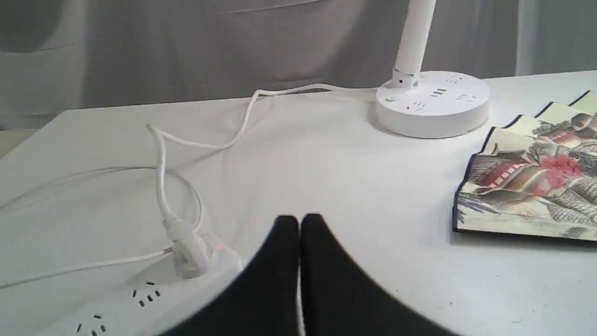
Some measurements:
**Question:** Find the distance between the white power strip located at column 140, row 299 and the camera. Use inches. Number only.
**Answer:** 12.8

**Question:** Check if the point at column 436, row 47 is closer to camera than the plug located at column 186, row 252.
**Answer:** No.

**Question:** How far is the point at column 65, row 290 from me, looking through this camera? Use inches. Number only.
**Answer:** 15.3

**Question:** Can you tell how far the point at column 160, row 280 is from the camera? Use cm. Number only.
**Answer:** 33.8

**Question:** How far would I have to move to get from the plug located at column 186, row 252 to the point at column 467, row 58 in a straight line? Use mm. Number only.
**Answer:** 1101

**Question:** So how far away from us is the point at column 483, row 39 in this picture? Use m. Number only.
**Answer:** 1.183

